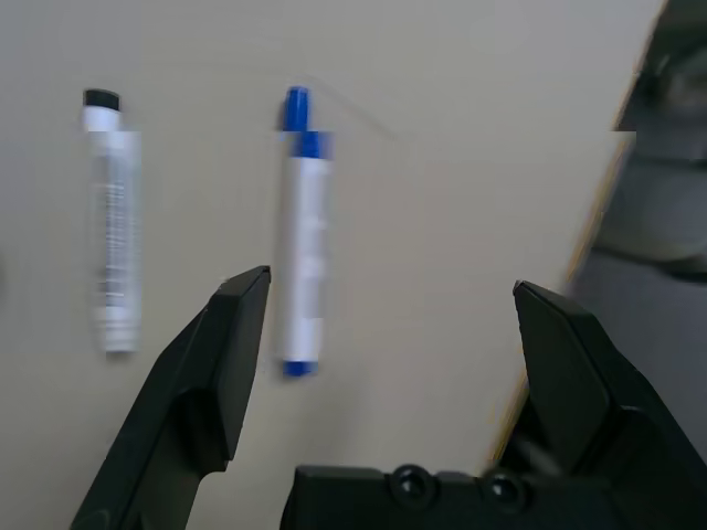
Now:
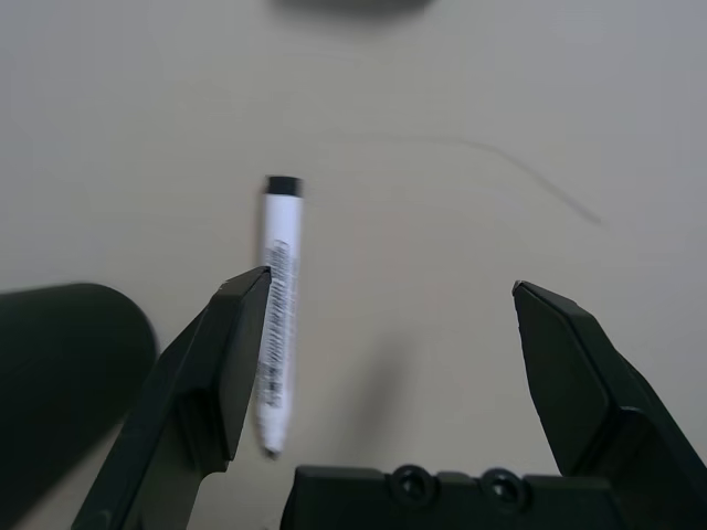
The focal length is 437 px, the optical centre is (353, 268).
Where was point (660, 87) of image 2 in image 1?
[458, 43]
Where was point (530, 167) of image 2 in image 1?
[354, 109]
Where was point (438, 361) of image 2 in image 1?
[282, 284]
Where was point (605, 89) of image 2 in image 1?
[414, 43]
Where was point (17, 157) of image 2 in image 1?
out of view
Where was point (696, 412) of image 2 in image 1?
[508, 319]
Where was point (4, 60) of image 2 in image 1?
out of view
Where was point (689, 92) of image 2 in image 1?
[482, 47]
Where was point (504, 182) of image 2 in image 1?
[331, 123]
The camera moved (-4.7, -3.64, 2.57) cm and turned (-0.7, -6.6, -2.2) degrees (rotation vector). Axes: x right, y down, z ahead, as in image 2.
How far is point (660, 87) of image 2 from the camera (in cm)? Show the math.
Match in image 1: (458, 43)
Lens distortion: small
Corrected for the turn = (458, 43) rotated by (0.7, 6.6, 2.2) degrees = (523, 33)
Disparity in x = 523 - 660 = -137 px
Pixels from centre = 523 - 353 = 170 px
Depth = (focal length · move right - pixels from centre · move ahead) / disparity = (437 · (-4.7) - 170 · 2.57) / (-137) = (-2053.9 - 436.9) / (-137) = -2490.8 / (-137) = 18.2 cm
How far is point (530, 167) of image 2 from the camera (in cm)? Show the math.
Match in image 1: (354, 109)
Lens distortion: small
Corrected for the turn = (354, 109) rotated by (0.7, 6.6, 2.2) degrees = (411, 103)
Disparity in x = 411 - 530 = -119 px
Pixels from centre = 411 - 353 = 58 px
Depth = (focal length · move right - pixels from centre · move ahead) / disparity = (437 · (-4.7) - 58 · 2.57) / (-119) = (-2053.9 - 149.06) / (-119) = -2202.96 / (-119) = 18.5 cm
